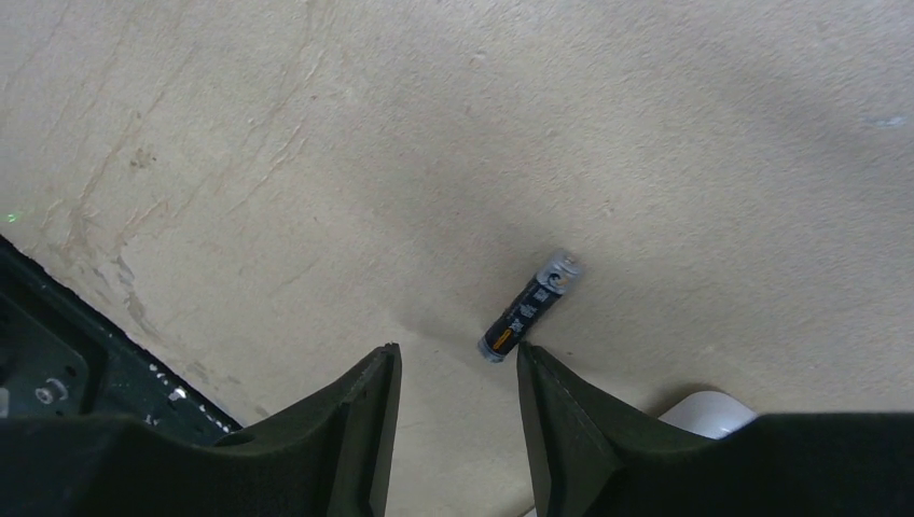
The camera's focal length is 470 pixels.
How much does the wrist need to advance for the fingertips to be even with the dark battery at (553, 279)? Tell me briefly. 0.8 centimetres in the pointing direction.
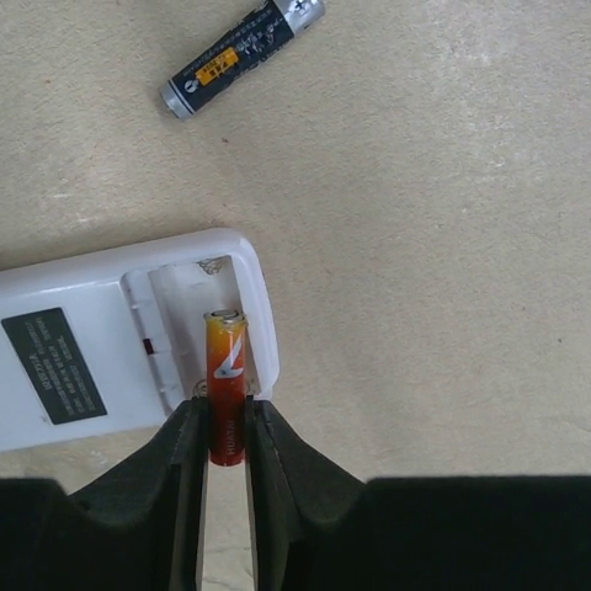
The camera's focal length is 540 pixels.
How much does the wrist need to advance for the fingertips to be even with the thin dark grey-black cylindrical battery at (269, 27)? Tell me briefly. 4.4 centimetres in the pointing direction.
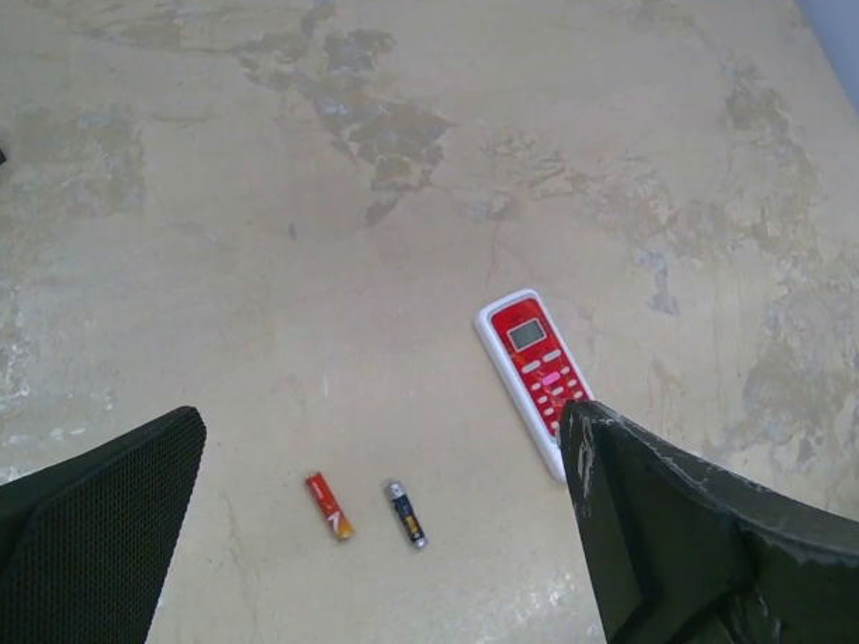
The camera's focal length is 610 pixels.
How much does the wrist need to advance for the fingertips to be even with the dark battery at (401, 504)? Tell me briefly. 8.0 centimetres in the pointing direction.
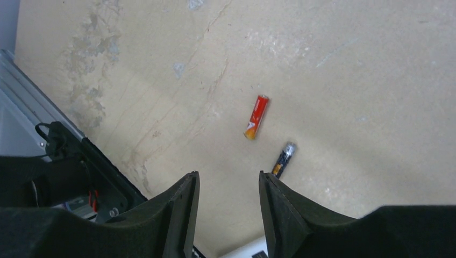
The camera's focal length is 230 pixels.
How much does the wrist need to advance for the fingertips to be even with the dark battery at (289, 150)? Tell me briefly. 4.9 centimetres in the pointing direction.
